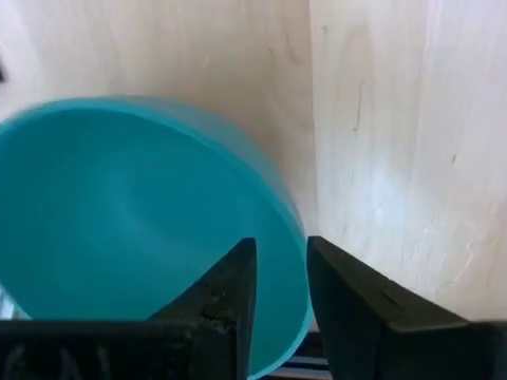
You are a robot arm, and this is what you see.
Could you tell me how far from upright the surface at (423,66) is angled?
90°
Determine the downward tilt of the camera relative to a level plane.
60°
